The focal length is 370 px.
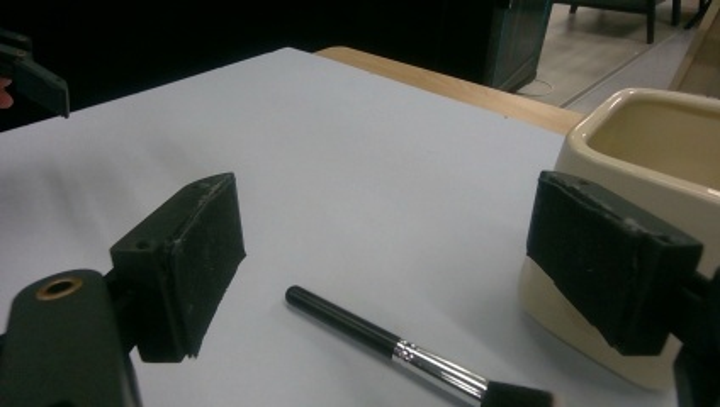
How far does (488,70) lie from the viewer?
145.4 centimetres

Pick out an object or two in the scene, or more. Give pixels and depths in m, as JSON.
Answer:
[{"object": "brush", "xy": [408, 351], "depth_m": 0.184}]

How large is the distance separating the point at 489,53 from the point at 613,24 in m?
2.239

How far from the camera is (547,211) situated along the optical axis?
0.299 feet

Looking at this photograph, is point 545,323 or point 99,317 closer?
point 99,317

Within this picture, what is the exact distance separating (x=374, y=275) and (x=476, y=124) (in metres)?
0.219

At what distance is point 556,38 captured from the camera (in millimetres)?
2680

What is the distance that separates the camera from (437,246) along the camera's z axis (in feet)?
0.822

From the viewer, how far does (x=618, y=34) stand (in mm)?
2667

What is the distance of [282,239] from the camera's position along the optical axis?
10.48 inches

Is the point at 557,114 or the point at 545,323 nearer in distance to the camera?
the point at 545,323

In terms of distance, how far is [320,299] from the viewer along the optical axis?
8.40 inches

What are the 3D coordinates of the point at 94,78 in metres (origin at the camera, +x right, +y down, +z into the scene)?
(-0.552, -0.259, 0.762)

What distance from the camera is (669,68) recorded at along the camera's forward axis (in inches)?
84.48

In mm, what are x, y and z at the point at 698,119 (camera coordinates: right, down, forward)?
(153, -38, 165)

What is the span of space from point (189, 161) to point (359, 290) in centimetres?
23.0

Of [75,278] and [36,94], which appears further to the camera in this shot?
[36,94]

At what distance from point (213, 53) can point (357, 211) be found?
33.67 inches
